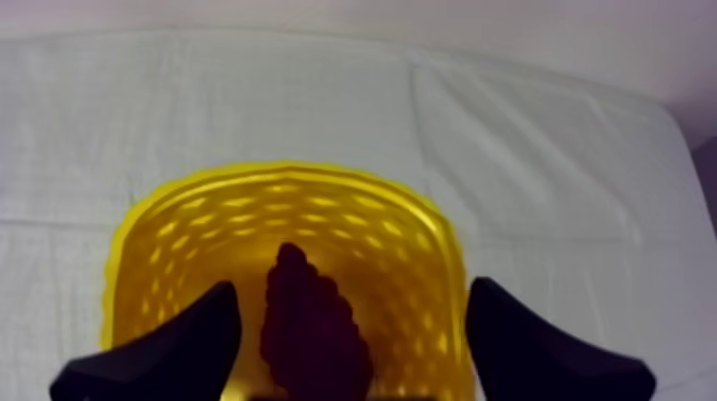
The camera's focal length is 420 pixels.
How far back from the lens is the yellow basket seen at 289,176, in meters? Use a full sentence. Seen from the camera, the yellow basket seen at 289,176 lies at a depth of 0.214 m.
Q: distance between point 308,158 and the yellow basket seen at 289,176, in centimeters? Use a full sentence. From point 308,158 to the yellow basket seen at 289,176 it is 11.7 cm.
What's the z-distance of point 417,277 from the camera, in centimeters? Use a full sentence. The camera sees point 417,277 at a depth of 24.7 cm.
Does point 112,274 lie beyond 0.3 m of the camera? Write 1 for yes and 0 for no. 0
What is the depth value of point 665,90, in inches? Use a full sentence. The z-distance from the camera to point 665,90 is 19.1 in.
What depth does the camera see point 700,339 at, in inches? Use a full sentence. Point 700,339 sits 14.5 in from the camera.
